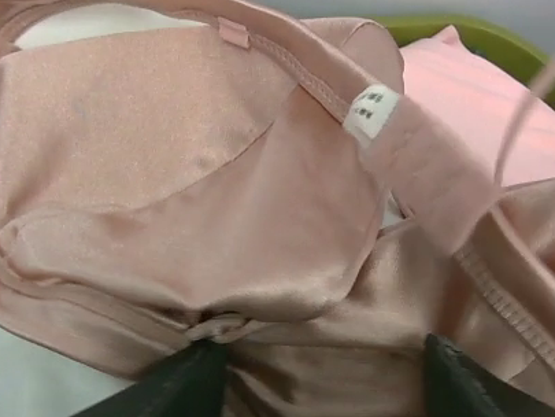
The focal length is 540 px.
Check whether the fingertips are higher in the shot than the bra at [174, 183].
No.
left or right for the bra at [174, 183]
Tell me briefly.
Left.
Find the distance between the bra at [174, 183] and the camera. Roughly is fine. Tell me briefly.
It's about 6 inches away.
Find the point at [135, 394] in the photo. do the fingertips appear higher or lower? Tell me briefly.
The fingertips are higher in the photo.
